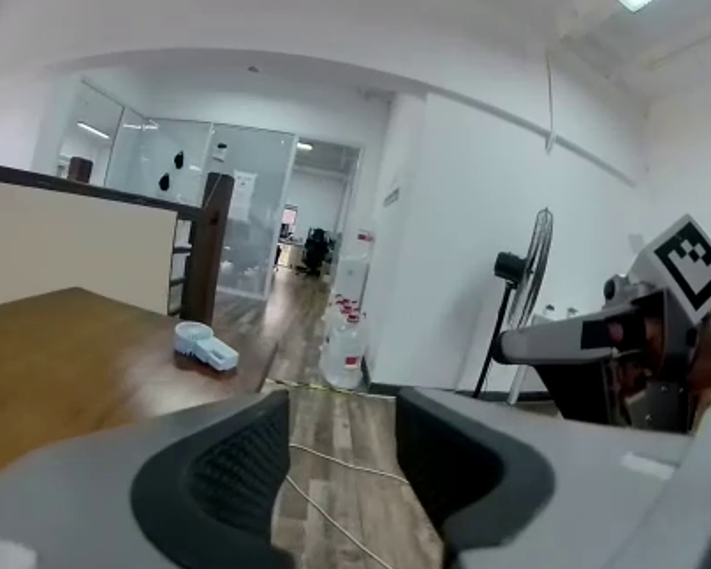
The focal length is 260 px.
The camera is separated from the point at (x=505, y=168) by 165 cm.
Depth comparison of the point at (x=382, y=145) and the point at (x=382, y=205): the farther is the point at (x=382, y=145).
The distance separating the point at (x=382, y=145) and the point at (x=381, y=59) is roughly 199 cm.
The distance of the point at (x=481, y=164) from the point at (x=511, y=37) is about 121 cm.
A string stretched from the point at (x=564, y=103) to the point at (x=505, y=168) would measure 89 cm.
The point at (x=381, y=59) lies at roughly 141 cm from the camera.
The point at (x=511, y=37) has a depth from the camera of 144 cm.
